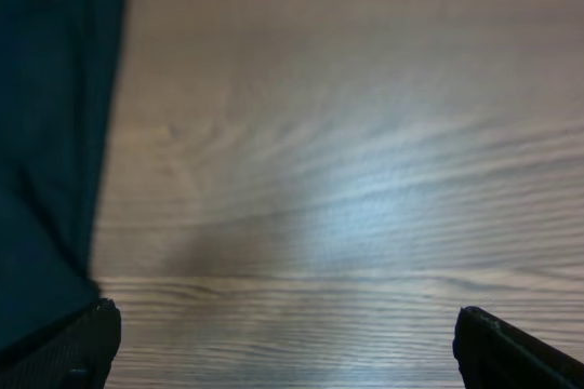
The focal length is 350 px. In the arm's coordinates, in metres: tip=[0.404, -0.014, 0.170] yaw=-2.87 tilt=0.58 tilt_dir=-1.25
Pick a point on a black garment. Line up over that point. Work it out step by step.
Black garment: pixel (30, 49)
Where the gripper would land: (295, 267)
Gap right in the image ≈ -0.221 m
Gap up in the image ≈ 0.176 m
Image right, in the arm's axes = (cos(yaw), sin(yaw)) = (cos(-2.87), sin(-2.87)) = (-0.963, -0.268)
Image up, in the arm's axes = (-sin(yaw), cos(yaw)) = (0.268, -0.963)
Move = gap right × image right + gap up × image up = -0.221 × (-0.963, -0.268) + 0.176 × (0.268, -0.963) = (0.260, -0.110) m
Goal = tip + move = (0.404, -0.014) + (0.260, -0.110) = (0.664, -0.124) m
Distance to move = √(0.260² + (-0.110)²) = 0.282 m
Lined up to begin with (within 0.02 m)? 0.282 ≥ 0.02, so no
